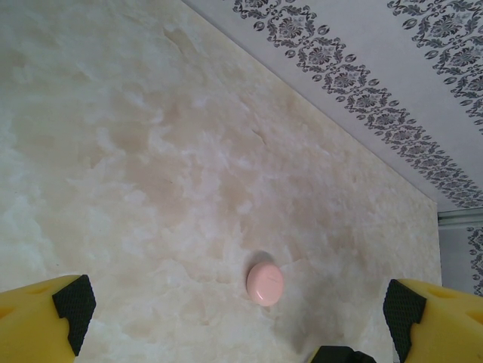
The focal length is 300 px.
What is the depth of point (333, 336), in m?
0.418
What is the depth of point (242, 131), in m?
0.387
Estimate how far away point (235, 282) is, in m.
0.335
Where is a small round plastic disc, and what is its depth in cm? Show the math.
Position in the image: (264, 283)
Opposite edges: (262, 261), (266, 306)
Size in pixels = √((266 - 262)² + (306 - 261)²) = 45 px
Real size ≈ 5.0 cm
Depth = focal length × real size / size in pixels = 300 × 5.0 / 45 = 33.3 cm
